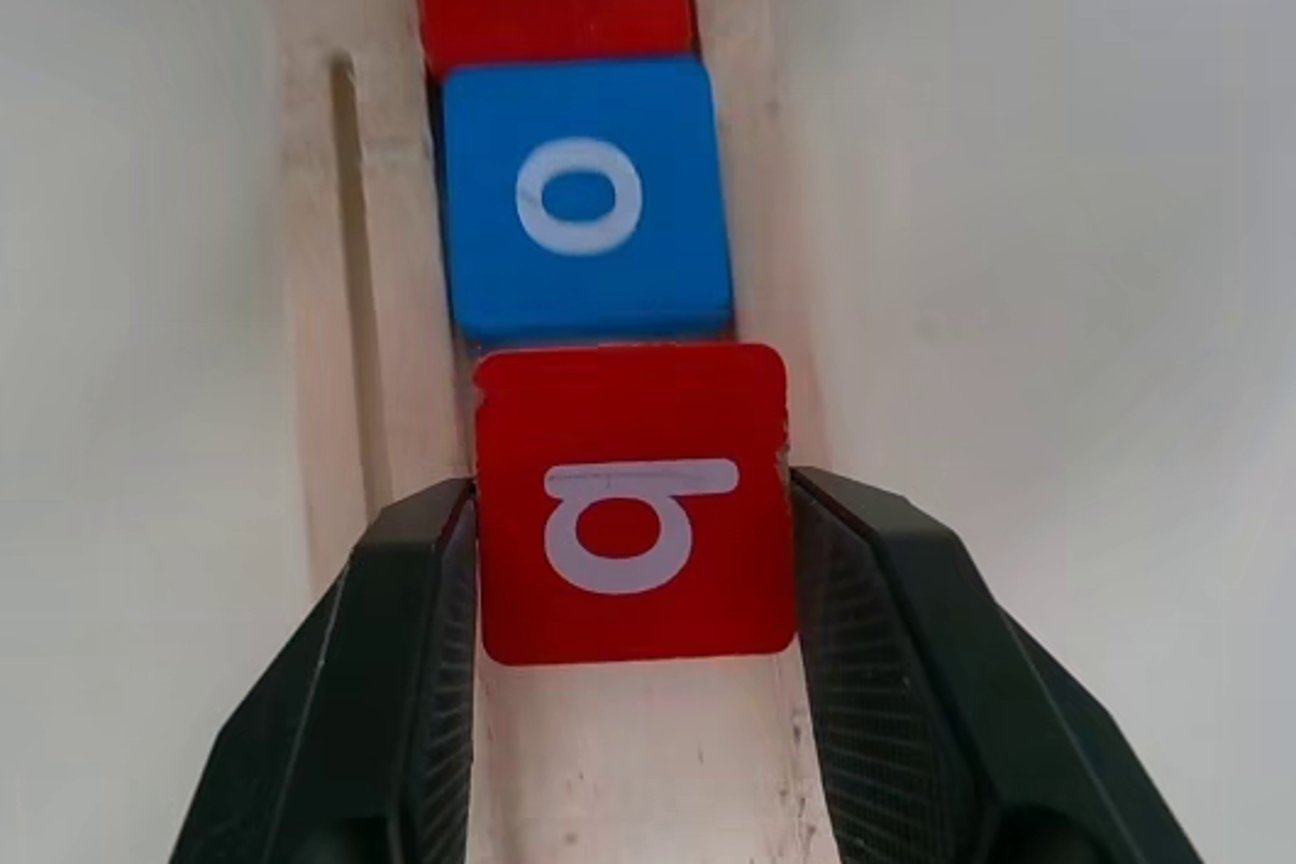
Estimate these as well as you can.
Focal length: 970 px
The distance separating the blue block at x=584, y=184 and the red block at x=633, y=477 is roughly 36 mm.
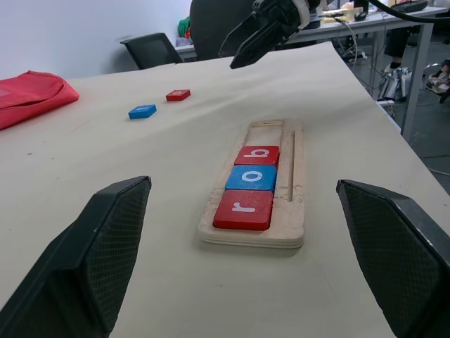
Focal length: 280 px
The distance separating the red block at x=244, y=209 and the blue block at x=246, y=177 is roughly 31 mm.
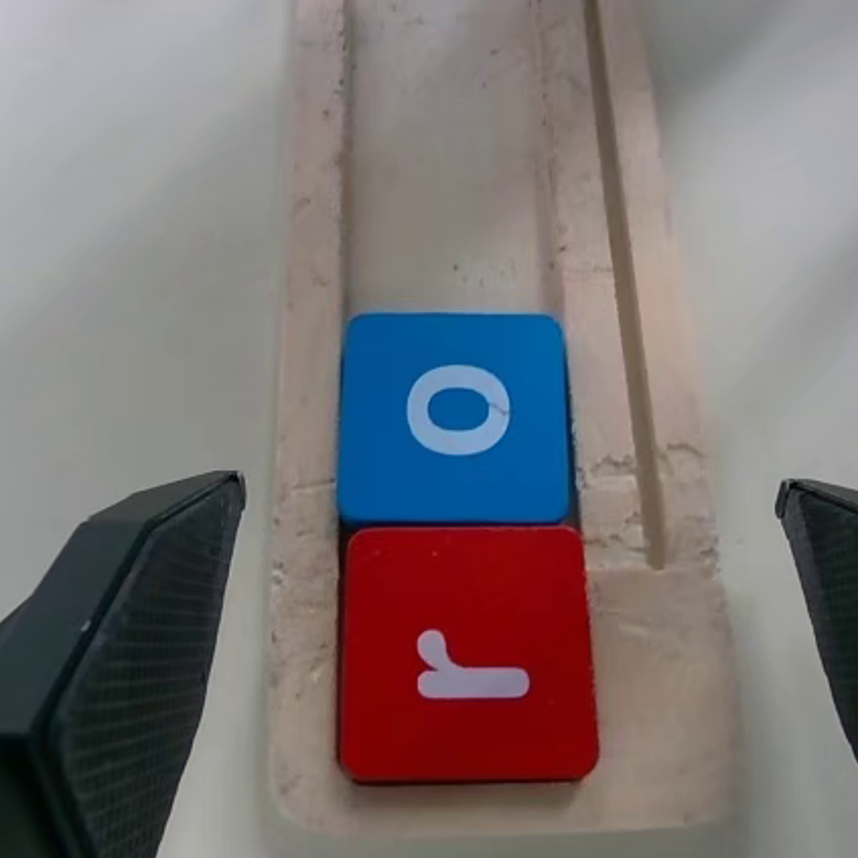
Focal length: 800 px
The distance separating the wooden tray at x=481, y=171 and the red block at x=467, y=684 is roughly 88 mm.
